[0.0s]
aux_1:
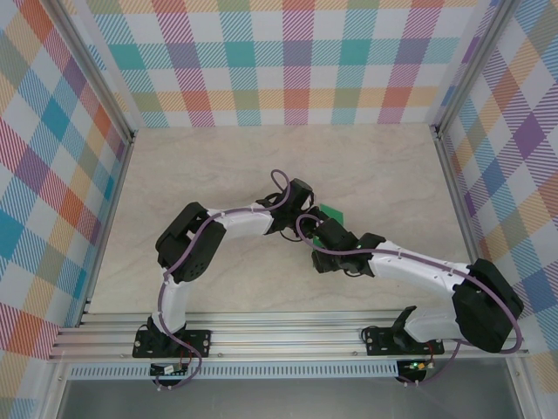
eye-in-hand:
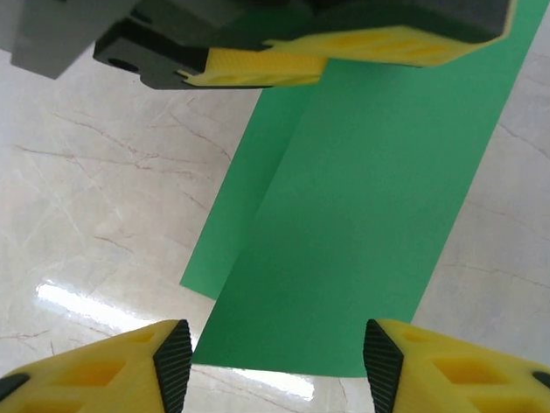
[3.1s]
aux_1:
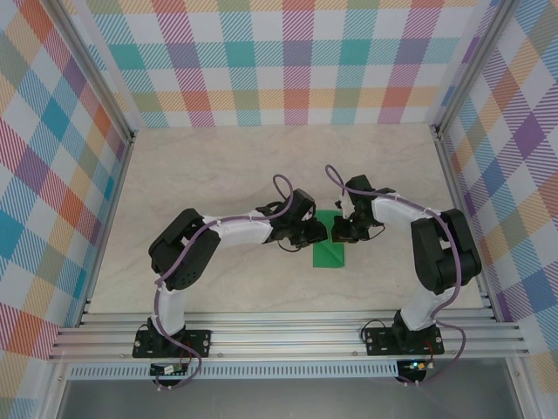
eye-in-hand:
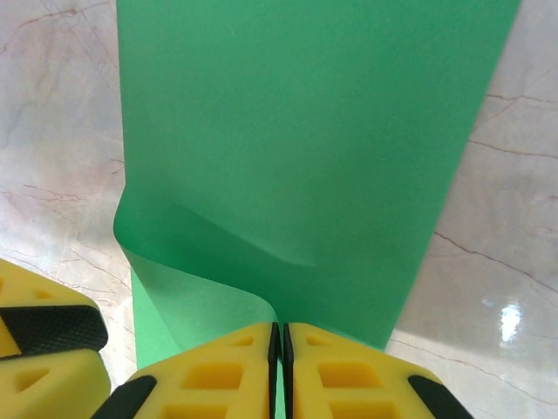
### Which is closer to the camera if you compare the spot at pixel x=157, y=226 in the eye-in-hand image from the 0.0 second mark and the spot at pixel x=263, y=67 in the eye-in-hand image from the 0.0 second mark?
The spot at pixel x=263, y=67 in the eye-in-hand image from the 0.0 second mark.

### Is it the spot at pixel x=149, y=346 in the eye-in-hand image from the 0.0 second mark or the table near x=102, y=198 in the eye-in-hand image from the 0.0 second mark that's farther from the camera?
The table near x=102, y=198 in the eye-in-hand image from the 0.0 second mark.

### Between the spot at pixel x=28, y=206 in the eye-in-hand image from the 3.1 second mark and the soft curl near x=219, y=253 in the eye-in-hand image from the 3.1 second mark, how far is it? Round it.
Approximately 0.09 m.

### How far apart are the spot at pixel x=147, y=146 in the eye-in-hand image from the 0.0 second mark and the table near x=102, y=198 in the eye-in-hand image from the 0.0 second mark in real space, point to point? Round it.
Approximately 0.03 m.

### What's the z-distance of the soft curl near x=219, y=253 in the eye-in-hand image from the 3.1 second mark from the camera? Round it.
Approximately 0.11 m.

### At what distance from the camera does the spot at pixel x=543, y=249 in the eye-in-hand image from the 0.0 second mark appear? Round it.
Approximately 0.14 m.

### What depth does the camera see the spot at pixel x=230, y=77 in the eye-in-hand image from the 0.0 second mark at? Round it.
Approximately 0.09 m.

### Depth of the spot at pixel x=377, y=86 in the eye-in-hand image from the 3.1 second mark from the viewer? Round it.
Approximately 0.08 m.

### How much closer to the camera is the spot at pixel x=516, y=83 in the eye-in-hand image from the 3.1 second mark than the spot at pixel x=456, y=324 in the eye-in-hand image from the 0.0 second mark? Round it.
0.08 m.

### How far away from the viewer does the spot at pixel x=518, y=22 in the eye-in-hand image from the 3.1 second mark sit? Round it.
Approximately 0.06 m.

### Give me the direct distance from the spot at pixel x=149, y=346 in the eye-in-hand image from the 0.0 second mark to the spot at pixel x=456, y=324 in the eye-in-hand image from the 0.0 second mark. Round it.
Approximately 0.13 m.

